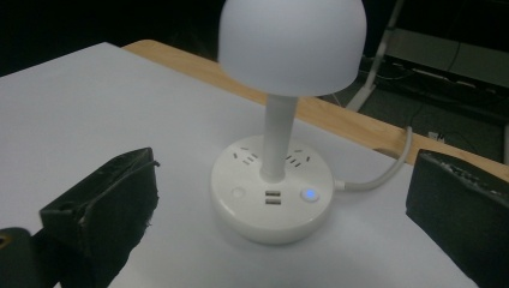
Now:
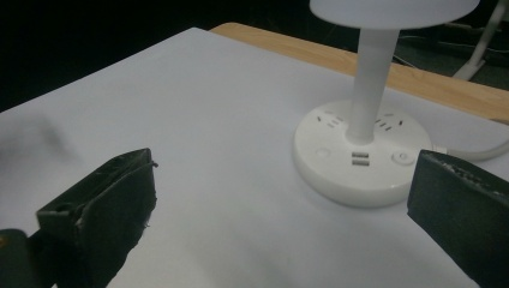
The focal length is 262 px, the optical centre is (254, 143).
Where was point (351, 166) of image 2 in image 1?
[264, 205]
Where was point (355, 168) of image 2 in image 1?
[268, 207]
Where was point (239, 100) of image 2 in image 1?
[155, 130]
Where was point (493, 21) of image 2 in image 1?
[379, 53]
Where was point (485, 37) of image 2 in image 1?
[374, 66]
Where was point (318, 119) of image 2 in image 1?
[234, 156]
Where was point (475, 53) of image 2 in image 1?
[369, 78]
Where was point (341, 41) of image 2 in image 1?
hidden
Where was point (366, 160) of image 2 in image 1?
[278, 198]
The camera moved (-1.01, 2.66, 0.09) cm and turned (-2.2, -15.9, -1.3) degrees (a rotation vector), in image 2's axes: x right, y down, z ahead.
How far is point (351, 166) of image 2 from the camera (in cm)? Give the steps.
Same point in image 1: (264, 205)
Lens distortion: small
With the camera's turn undone = (264, 205) rotated by (2.2, 15.9, 1.3) degrees = (338, 198)
Shift in y = 198 - 166 = 32 px
Pixels from centre = 198 - 143 = 55 px
Depth = (focal length · move down - pixels from centre · move ahead) / shift = (262 · 2.66 - 55 · 0.09) / 32 = (696.92 - 4.95) / 32 = 691.97 / 32 = 21.6 cm
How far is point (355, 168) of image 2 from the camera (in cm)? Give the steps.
Same point in image 1: (268, 207)
Lens distortion: small
With the camera's turn undone = (268, 207) rotated by (2.2, 15.9, 1.3) degrees = (342, 201)
Shift in y = 201 - 168 = 33 px
Pixels from centre = 201 - 143 = 58 px
Depth = (focal length · move down - pixels from centre · move ahead) / shift = (262 · 2.66 - 58 · 0.09) / 33 = (696.92 - 5.22) / 33 = 691.7 / 33 = 21.0 cm
